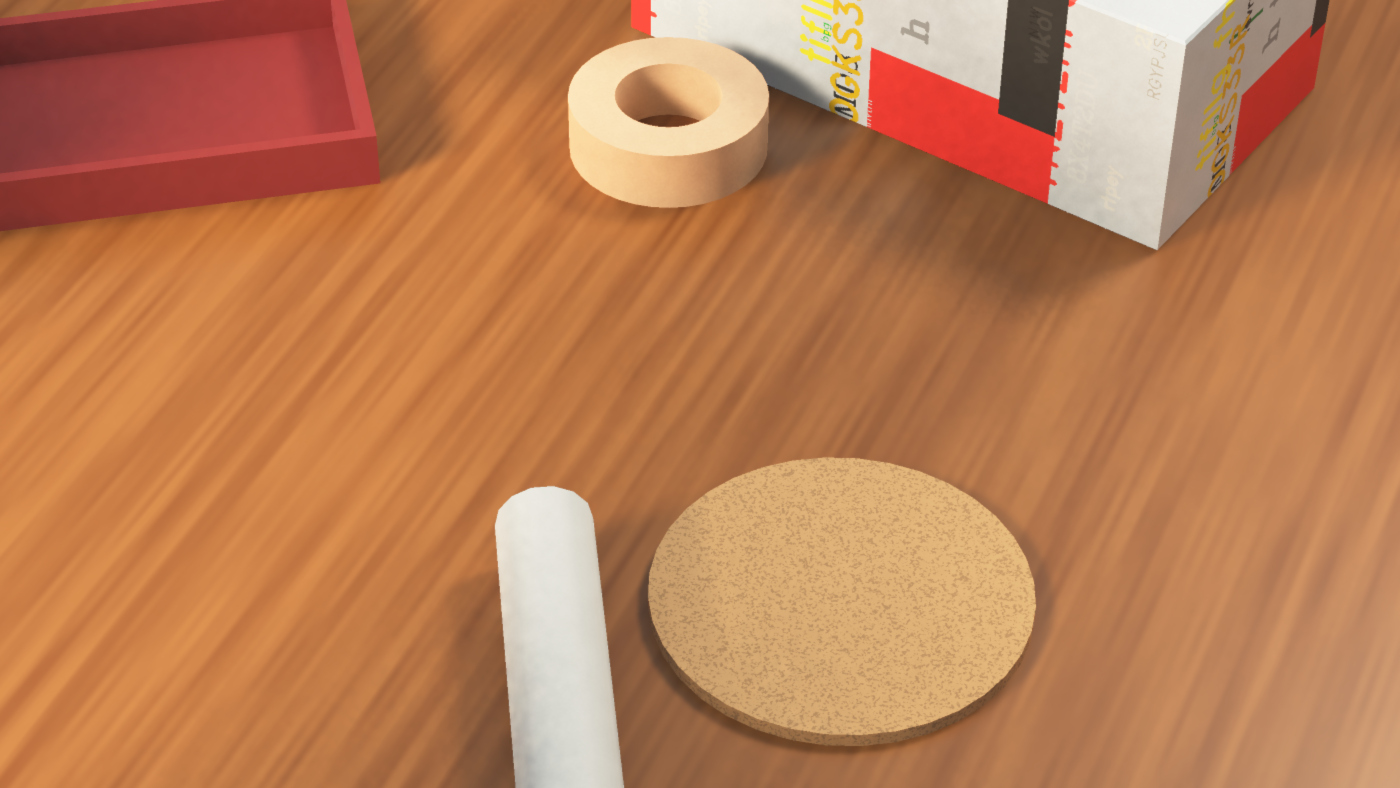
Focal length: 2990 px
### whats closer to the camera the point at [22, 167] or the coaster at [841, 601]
coaster at [841, 601]

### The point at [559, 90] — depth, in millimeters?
920

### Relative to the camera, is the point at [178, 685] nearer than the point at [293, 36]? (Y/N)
Y

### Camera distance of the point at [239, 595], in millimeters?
758

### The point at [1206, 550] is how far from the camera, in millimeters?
772

